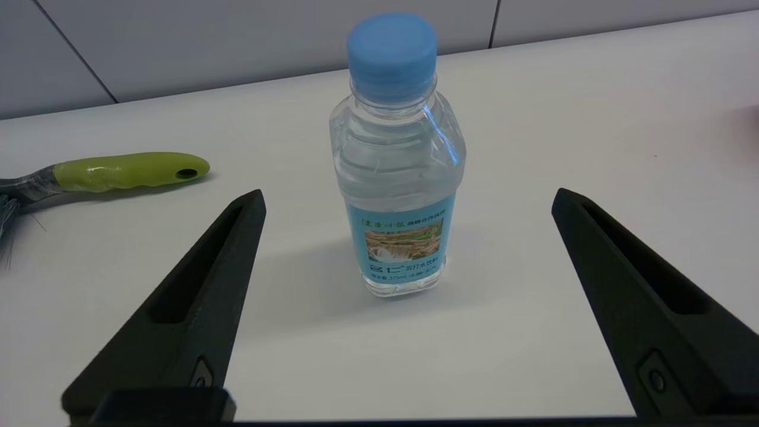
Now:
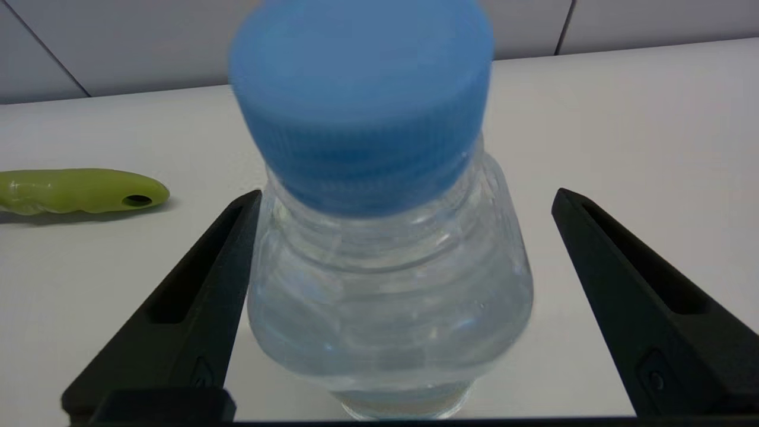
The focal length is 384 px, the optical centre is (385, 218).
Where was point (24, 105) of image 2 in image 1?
[62, 113]
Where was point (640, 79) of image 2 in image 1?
[551, 61]
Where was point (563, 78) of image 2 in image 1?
[495, 64]
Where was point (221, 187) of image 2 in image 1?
[247, 161]
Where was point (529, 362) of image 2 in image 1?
[484, 250]
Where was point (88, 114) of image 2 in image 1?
[121, 116]
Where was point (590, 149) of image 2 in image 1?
[518, 113]
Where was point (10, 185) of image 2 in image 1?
[87, 169]
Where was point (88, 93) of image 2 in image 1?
[116, 100]
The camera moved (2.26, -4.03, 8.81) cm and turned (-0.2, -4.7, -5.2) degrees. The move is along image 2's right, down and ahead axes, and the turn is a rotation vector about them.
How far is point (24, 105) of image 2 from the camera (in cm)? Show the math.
Match in image 1: (62, 113)
Lens distortion: small
Without the rotation = (62, 113) rotated by (0.2, 4.7, 5.2) degrees = (122, 92)
Shift in x = 122 − 24 = 98 px
Pixels from centre = 122 − 385 = -263 px
Depth = (focal length × move right − pixels from centre × move ahead) ÷ shift = (384 × 2.26 − (-263) × 8.81) ÷ 98 = (867.84 − (-2317.03)) ÷ 98 = 3184.87 ÷ 98 = 32.5 cm
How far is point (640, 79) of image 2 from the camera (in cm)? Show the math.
Match in image 1: (551, 61)
Lens distortion: small
Without the rotation = (551, 61) rotated by (0.2, 4.7, 5.2) degrees = (605, 71)
Shift in x = 605 − 640 = -35 px
Pixels from centre = 605 − 385 = 220 px
Depth = (focal length × move right − pixels from centre × move ahead) ÷ shift = (384 × 2.26 − 220 × 8.81) ÷ (-35) = (867.84 − 1938.2) ÷ (-35) = -1070.36 ÷ (-35) = 30.6 cm
